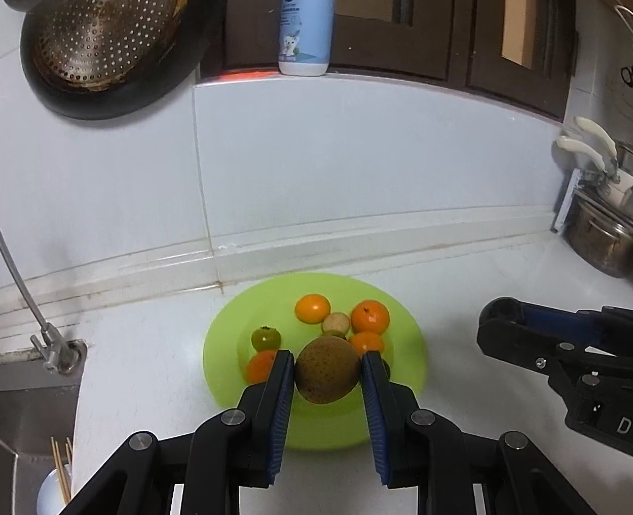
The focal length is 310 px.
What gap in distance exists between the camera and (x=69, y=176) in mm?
263

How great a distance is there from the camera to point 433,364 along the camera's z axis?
293mm

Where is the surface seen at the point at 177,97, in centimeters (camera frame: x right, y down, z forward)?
(-14.4, -16.7, 26.8)

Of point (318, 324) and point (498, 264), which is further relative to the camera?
point (498, 264)

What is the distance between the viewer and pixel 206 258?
14.56 inches

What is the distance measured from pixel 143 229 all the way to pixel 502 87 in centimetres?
62.4

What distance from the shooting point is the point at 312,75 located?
317 mm

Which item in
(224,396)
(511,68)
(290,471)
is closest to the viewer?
(290,471)

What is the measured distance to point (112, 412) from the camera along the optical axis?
0.227 metres

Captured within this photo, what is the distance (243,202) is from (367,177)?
0.530ft

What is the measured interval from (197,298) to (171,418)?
0.168m

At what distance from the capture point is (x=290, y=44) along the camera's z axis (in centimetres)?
28.5

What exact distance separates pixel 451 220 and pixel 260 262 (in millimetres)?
307

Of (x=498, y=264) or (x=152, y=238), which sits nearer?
(x=152, y=238)

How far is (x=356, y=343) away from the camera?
28.1 cm

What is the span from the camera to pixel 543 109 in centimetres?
48.9

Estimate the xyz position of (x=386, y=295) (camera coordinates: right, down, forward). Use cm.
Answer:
(8.1, 4.4, 35.2)

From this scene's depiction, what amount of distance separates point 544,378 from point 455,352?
0.118 m

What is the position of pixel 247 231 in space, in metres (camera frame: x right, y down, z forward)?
(-0.086, -0.034, 0.383)

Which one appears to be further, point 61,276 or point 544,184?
point 544,184

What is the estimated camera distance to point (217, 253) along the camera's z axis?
0.377m

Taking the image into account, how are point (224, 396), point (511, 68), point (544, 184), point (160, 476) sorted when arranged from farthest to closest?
point (544, 184) → point (511, 68) → point (224, 396) → point (160, 476)

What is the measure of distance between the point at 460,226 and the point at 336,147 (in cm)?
25.7
